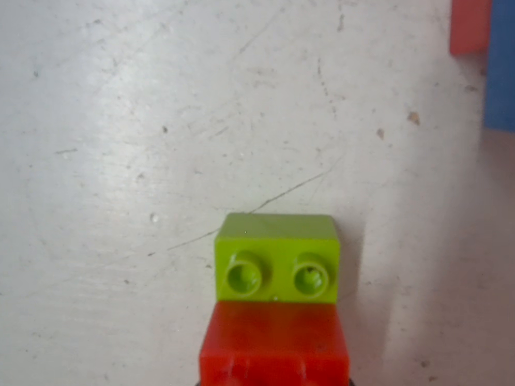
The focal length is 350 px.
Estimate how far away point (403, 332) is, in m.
0.115
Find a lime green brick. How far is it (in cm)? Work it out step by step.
Position in the image: (278, 262)
Opposite edges: (215, 257), (340, 259)
Size in pixels = sqrt((340 - 215)^2 + (259 - 257)^2) = 125 px
True size: about 3.2 cm
Depth = focal length * true size / size in pixels = 350 * 3.2 / 125 = 9.0 cm
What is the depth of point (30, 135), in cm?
10.4
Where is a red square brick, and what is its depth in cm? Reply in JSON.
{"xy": [275, 373], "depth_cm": 7.5}
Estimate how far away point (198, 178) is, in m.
0.105
